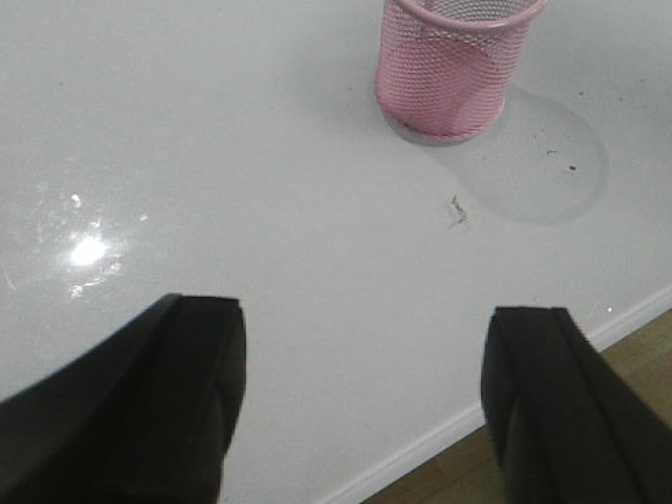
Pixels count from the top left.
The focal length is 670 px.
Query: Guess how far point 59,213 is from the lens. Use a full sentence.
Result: From where the picture was taken, point 59,213 is about 37.5 cm away.
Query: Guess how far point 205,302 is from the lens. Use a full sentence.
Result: From where the picture was taken, point 205,302 is about 11.3 cm away.
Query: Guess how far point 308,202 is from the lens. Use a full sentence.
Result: From where the picture was taken, point 308,202 is about 37.8 cm away.
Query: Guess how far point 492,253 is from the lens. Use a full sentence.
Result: From where the picture was taken, point 492,253 is about 36.4 cm away.
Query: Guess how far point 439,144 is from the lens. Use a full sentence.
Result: From where the picture was taken, point 439,144 is about 39.4 cm away.
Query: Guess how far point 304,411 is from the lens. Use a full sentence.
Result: From where the picture was taken, point 304,411 is about 32.9 cm away.
